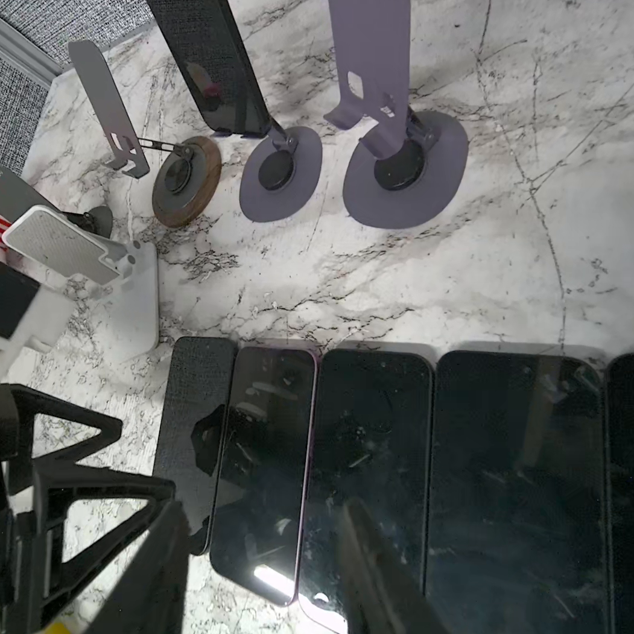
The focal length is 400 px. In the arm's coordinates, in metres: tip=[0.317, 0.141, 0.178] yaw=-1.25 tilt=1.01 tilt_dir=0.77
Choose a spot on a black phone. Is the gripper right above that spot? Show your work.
Black phone: at (274, 374)
Where the gripper would land: (423, 495)
Offset right in the picture ≈ -0.090 m
Offset up in the picture ≈ 0.072 m
Picture right, in the arm's axes = (cos(yaw), sin(yaw)) = (cos(-1.25), sin(-1.25)) = (0.315, -0.949)
Picture up, in the arm's axes = (-sin(yaw), cos(yaw)) = (0.949, 0.315)
Move = offset right × picture right + offset up × picture up = -0.090 × (0.315, -0.949) + 0.072 × (0.949, 0.315) = (0.040, 0.108) m
Goal = tip + move = (0.317, 0.141) + (0.040, 0.108) = (0.357, 0.249) m
Length of the move = √(0.040² + 0.108²) = 0.115 m
Lined up (within 0.02 m)? 0.115 ≥ 0.02, so no
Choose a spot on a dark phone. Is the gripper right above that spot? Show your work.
Dark phone: at (370, 415)
Where the gripper would land: (423, 495)
Offset right in the picture ≈ -0.023 m
Offset up in the picture ≈ 0.040 m
Picture right, in the arm's axes = (cos(yaw), sin(yaw)) = (cos(-1.25), sin(-1.25)) = (0.315, -0.949)
Picture up, in the arm's axes = (-sin(yaw), cos(yaw)) = (0.949, 0.315)
Move = offset right × picture right + offset up × picture up = -0.023 × (0.315, -0.949) + 0.040 × (0.949, 0.315) = (0.031, 0.034) m
Goal = tip + move = (0.317, 0.141) + (0.031, 0.034) = (0.348, 0.175) m
Length of the move = √(0.031² + 0.034²) = 0.046 m
Lined up (within 0.02 m)? 0.046 ≥ 0.02, so no
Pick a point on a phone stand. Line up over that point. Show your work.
Phone stand: at (427, 158)
Where the gripper would land: (423, 495)
Offset right in the picture ≈ 0.033 m
Offset up in the picture ≈ 0.191 m
Picture right, in the arm's axes = (cos(yaw), sin(yaw)) = (cos(-1.25), sin(-1.25)) = (0.315, -0.949)
Picture up, in the arm's axes = (-sin(yaw), cos(yaw)) = (0.949, 0.315)
Move = offset right × picture right + offset up × picture up = 0.033 × (0.315, -0.949) + 0.191 × (0.949, 0.315) = (0.192, 0.029) m
Goal = tip + move = (0.317, 0.141) + (0.192, 0.029) = (0.509, 0.170) m
Length of the move = √(0.192² + 0.029²) = 0.194 m
Already lined up (within 0.02 m)? 0.194 ≥ 0.02, so no
